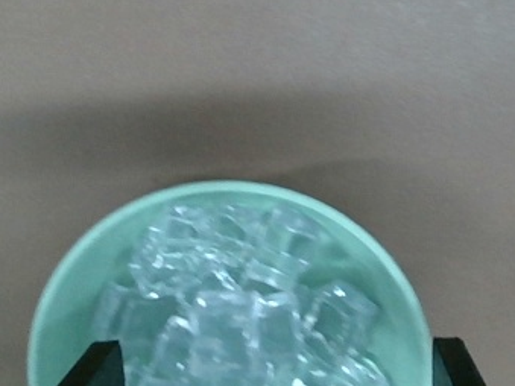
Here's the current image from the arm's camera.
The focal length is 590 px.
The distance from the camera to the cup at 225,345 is 0.225 m.
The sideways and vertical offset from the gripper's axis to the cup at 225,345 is 0.023 m to the left and 0.025 m down.
